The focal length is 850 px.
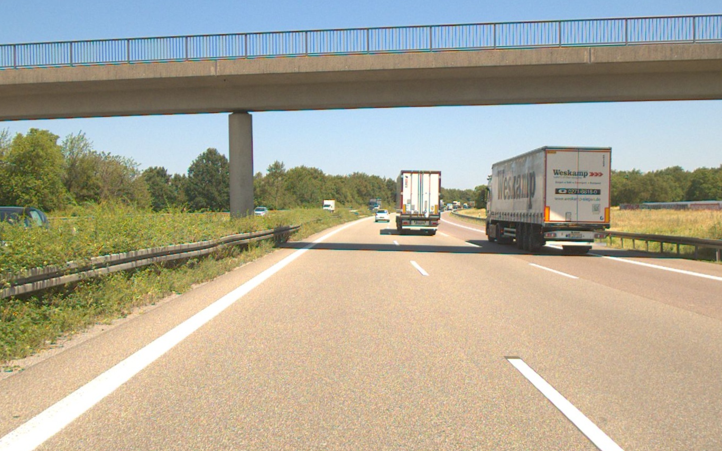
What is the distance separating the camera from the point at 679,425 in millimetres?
6274

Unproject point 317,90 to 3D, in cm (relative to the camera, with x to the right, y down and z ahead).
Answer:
(-178, -525, 3460)

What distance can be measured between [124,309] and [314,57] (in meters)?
21.2

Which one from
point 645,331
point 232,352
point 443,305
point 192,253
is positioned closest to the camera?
point 232,352

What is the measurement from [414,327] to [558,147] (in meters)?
21.6

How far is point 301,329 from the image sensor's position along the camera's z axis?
434 inches

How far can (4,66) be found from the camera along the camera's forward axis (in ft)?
112

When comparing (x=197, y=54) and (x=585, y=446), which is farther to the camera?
(x=197, y=54)

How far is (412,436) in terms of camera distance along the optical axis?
591cm

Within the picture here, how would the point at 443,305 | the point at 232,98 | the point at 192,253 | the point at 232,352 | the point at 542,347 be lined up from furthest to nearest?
the point at 232,98 > the point at 192,253 > the point at 443,305 > the point at 542,347 > the point at 232,352

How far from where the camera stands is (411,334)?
10.6 meters

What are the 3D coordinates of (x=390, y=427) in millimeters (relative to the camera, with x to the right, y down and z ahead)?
(207, 1368, 6081)

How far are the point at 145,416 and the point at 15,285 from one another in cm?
539

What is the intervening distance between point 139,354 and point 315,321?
3227 mm

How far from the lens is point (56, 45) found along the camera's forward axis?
34152 mm

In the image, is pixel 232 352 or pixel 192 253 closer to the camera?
pixel 232 352

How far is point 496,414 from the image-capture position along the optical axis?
647 cm

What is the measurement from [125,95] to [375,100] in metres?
10.6

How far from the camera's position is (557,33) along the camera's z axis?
31.2 m

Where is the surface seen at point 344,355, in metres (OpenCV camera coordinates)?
(-0.18, 1.31, 9.03)

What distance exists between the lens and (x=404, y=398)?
7056mm

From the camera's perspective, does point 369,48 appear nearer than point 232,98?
Yes

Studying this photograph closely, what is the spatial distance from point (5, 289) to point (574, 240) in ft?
94.2
